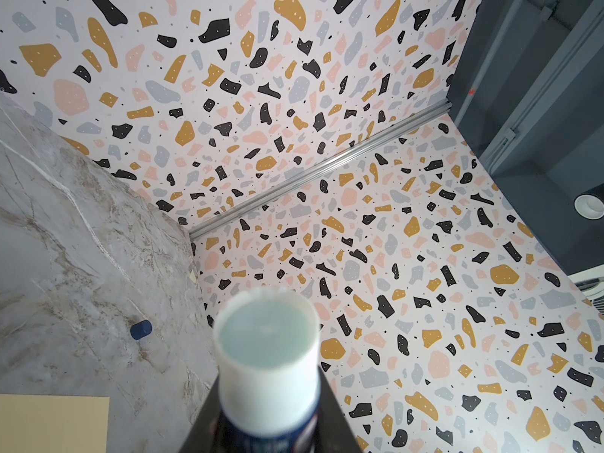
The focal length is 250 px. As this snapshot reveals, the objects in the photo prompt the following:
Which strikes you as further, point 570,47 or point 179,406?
point 570,47

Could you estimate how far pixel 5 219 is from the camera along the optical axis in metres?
0.280

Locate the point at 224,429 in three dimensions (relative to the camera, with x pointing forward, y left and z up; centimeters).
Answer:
(6.7, 2.2, -5.3)

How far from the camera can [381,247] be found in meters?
0.792

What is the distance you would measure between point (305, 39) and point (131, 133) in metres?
0.408

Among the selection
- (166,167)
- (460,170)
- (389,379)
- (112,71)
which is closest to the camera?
(112,71)

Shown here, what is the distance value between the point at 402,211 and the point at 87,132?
824mm

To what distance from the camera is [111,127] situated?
487 mm

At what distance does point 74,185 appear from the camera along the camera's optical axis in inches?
16.26

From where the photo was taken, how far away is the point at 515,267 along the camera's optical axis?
0.750 meters

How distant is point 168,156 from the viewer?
1.961 ft

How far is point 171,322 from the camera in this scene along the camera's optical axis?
52.3 centimetres

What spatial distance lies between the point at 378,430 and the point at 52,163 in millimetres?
860

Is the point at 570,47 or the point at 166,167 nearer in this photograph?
the point at 166,167

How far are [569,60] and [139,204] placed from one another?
2.783m

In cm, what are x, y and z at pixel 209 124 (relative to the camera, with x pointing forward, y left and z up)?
(58.1, 21.8, 22.2)

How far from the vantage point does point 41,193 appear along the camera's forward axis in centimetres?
34.6
